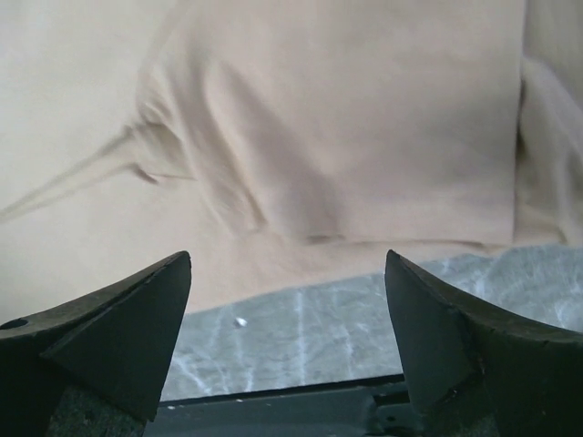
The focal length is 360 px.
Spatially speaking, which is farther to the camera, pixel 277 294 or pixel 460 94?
pixel 277 294

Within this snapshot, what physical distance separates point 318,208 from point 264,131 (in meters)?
0.054

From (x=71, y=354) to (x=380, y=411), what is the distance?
25.5cm

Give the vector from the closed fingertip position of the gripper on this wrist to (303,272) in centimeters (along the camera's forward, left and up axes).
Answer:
(8.6, -0.9, -1.8)

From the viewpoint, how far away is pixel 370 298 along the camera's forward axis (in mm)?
233

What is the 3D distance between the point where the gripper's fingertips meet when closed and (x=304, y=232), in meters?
0.074

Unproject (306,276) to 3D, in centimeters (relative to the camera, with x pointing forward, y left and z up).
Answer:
(23.6, -0.5, -3.9)

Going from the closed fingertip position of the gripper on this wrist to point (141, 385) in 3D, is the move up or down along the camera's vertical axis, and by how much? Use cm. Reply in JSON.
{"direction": "down", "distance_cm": 3.1}

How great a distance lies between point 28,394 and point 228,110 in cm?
16.2

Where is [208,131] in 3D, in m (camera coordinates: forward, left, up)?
(0.206, 0.052, 0.049)

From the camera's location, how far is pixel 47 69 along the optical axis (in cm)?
21.0

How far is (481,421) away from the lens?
0.072 meters

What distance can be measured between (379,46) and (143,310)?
150mm

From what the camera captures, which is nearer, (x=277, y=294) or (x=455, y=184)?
(x=455, y=184)

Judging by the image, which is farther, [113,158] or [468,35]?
[113,158]

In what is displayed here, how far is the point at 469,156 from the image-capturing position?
181 mm

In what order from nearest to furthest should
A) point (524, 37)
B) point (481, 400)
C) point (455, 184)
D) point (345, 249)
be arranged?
point (481, 400), point (524, 37), point (455, 184), point (345, 249)

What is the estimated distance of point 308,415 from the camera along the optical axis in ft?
0.975

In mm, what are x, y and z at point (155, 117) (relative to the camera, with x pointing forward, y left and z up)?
(209, 84, 58)

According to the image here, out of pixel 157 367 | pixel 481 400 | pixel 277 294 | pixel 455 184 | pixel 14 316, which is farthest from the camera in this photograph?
pixel 14 316

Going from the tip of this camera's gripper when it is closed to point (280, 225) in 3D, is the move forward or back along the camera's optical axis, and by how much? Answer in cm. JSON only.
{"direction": "forward", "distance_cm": 7.4}

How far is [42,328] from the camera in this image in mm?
71

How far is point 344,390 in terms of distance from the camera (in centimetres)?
27.6

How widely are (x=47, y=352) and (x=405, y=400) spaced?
25.4 cm

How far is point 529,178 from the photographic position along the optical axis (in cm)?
17.9

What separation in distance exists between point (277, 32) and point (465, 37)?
87mm

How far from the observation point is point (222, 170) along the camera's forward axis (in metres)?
0.215
